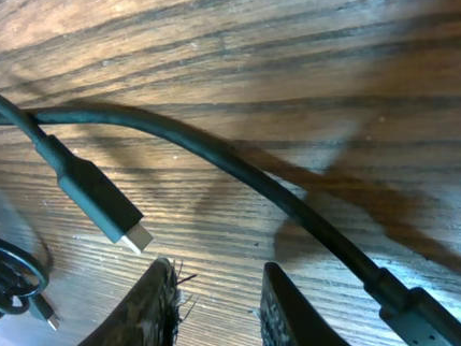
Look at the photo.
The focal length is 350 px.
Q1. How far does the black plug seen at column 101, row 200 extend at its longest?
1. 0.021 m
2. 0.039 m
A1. 2.

